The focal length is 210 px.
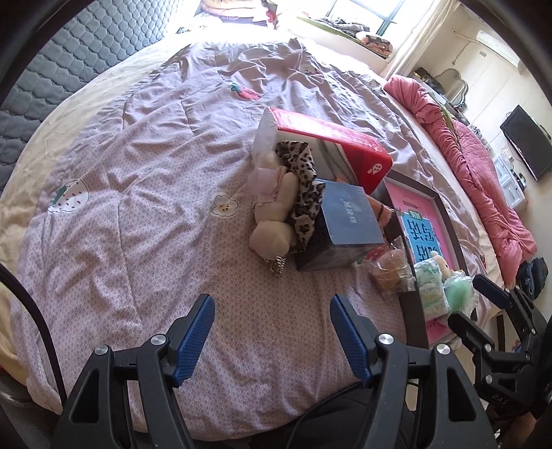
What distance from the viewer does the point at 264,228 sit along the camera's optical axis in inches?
7.46

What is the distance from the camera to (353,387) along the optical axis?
19.5 centimetres

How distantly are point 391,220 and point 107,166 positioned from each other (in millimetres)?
386

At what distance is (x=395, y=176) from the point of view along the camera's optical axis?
33.3cm

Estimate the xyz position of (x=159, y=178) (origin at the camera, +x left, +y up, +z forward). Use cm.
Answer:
(12.8, 7.1, 20.6)

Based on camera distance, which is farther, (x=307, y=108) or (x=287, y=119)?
(x=307, y=108)

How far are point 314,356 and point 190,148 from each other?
28.1 cm

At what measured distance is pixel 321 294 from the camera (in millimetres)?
221

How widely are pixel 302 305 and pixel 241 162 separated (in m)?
0.193

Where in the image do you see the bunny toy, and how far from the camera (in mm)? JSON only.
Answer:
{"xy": [276, 211], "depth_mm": 190}

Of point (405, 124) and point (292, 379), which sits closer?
point (292, 379)

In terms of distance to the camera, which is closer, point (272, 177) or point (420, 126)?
point (272, 177)

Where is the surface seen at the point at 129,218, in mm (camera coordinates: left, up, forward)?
(142, 23, 172)

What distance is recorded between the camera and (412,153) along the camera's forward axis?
0.424 meters

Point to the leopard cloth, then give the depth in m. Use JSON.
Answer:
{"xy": [305, 193], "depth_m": 0.181}

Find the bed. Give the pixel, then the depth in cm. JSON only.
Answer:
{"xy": [138, 207], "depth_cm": 18.0}

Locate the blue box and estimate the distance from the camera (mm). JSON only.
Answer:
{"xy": [348, 228], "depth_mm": 189}

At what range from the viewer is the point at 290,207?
0.619ft

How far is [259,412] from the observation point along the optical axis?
151mm

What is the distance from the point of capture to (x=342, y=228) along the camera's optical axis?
0.613 feet

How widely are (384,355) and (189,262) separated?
168 mm
